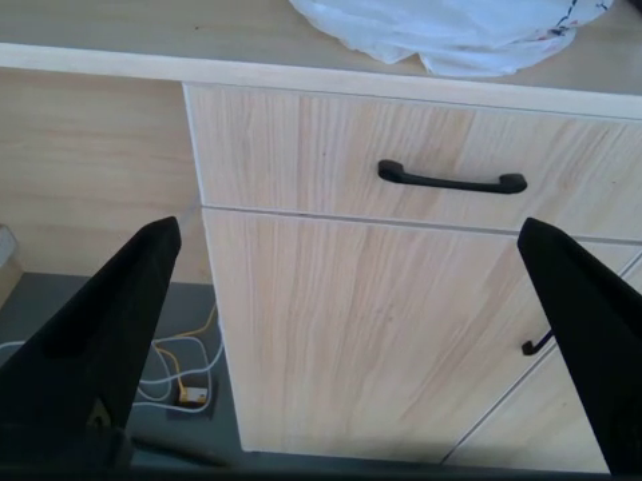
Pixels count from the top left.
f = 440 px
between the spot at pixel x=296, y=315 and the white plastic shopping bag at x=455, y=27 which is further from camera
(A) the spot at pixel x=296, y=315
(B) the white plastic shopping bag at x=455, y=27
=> A
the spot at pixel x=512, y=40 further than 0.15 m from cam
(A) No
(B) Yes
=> B
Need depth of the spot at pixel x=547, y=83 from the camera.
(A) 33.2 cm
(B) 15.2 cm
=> A
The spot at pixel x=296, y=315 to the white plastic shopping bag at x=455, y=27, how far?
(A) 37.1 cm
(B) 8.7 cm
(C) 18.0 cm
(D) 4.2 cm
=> A
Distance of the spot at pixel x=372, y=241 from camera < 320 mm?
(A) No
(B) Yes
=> A
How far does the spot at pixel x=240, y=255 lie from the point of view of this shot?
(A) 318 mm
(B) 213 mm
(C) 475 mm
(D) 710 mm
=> C
